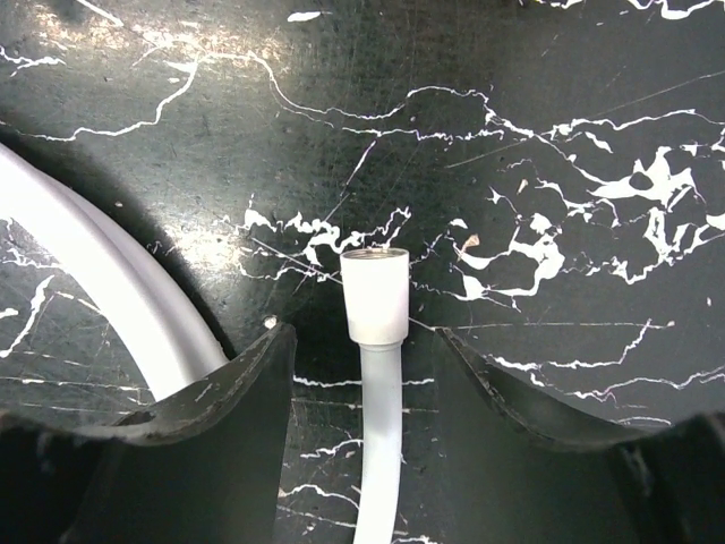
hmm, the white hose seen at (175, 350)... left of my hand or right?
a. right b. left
b.
